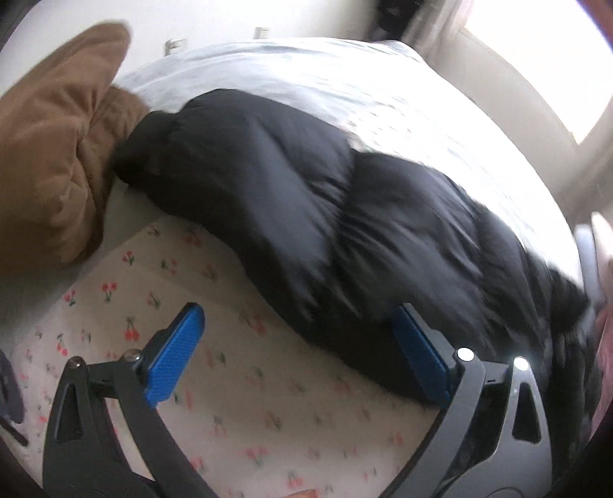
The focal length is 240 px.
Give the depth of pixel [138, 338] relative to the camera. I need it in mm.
Maybe 132 mm.
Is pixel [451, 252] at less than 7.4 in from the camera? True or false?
true
